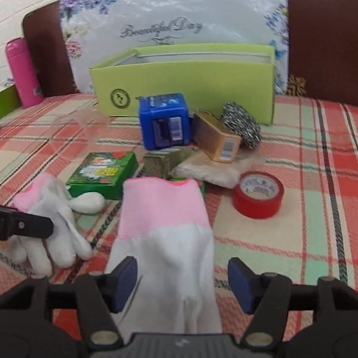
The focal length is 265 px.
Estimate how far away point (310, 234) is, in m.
0.207
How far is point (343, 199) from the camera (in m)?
0.234
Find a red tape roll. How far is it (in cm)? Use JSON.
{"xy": [258, 195], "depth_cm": 22.6}
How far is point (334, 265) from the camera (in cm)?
18.0
